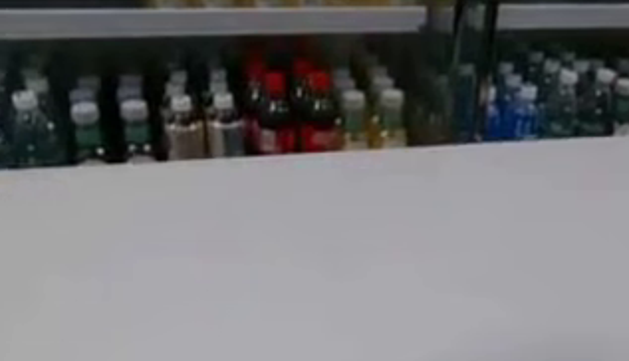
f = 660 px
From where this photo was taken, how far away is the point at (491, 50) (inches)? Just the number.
41.8

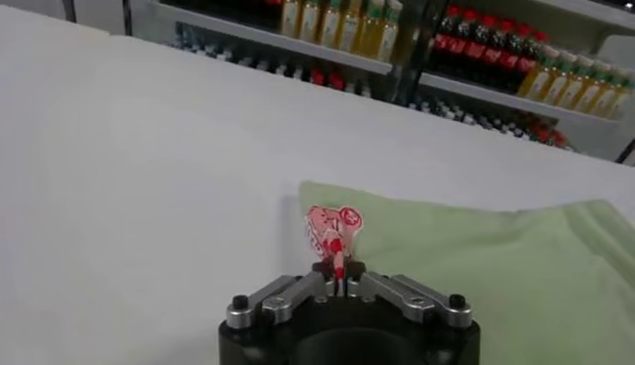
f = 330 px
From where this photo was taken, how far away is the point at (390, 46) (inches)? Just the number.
47.2

